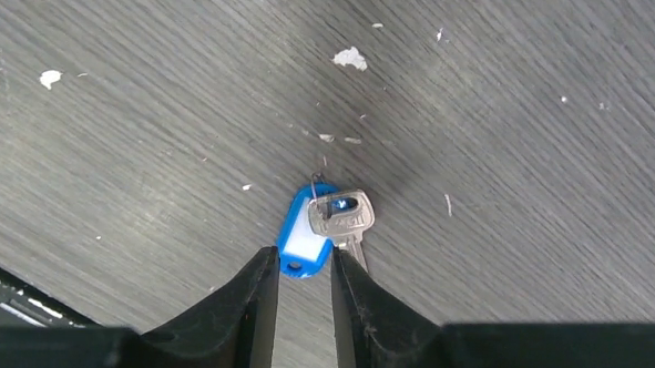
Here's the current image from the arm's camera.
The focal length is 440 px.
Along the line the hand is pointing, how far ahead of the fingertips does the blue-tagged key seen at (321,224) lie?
0.02 metres
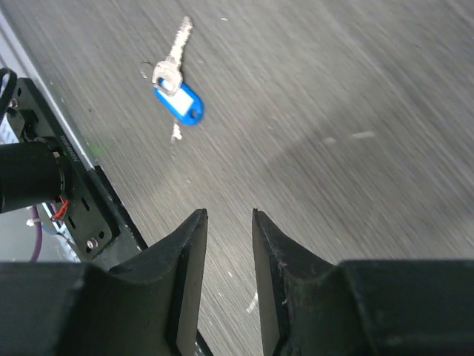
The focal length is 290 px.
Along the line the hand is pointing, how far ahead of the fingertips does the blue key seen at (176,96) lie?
0.10 metres
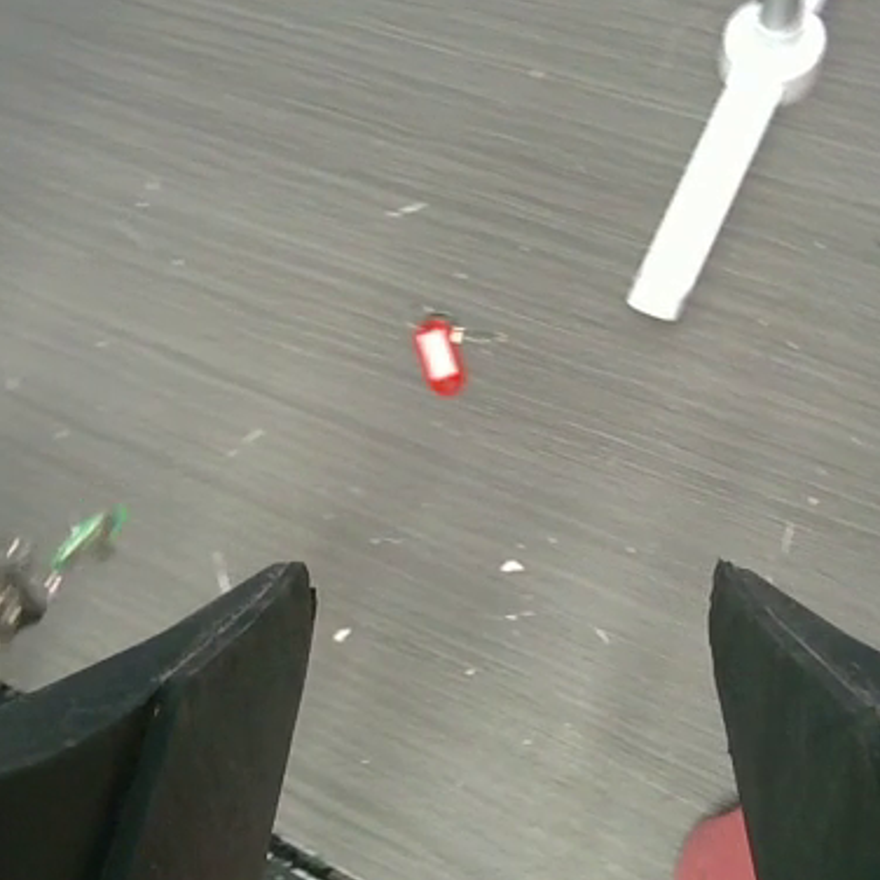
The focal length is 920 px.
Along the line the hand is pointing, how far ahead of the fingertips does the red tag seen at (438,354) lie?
0.33 metres
